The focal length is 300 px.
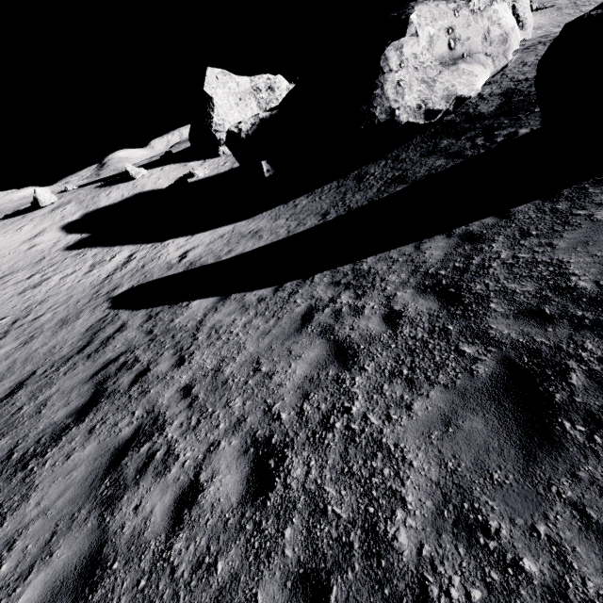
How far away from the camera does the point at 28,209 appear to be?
3203 cm

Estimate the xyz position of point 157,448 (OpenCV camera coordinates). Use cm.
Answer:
(-226, 230, 474)

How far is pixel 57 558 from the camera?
145 inches

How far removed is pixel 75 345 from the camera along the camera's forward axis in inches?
404

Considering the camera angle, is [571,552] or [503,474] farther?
[503,474]

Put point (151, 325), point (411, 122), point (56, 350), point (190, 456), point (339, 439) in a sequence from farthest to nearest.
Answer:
1. point (411, 122)
2. point (56, 350)
3. point (151, 325)
4. point (190, 456)
5. point (339, 439)

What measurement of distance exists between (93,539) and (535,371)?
5633 mm

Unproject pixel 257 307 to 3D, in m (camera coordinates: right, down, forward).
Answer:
(-1.17, 0.16, 8.08)

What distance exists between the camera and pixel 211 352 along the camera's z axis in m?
6.81

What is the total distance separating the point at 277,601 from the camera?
8.25 ft

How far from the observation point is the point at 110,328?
10.6 m

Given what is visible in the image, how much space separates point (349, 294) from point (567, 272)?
146 inches

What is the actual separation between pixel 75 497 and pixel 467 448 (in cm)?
536

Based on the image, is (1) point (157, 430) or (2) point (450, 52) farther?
(2) point (450, 52)

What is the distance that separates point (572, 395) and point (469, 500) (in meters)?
1.52

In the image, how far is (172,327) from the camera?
892 cm

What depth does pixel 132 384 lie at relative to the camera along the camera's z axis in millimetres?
6805

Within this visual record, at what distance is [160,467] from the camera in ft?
14.3

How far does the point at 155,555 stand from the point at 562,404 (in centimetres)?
451

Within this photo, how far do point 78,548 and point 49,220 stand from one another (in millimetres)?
32736

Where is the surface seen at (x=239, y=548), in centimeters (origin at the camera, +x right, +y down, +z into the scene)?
(-61, 246, 300)

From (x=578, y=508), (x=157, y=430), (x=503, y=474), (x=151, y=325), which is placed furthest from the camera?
(x=151, y=325)
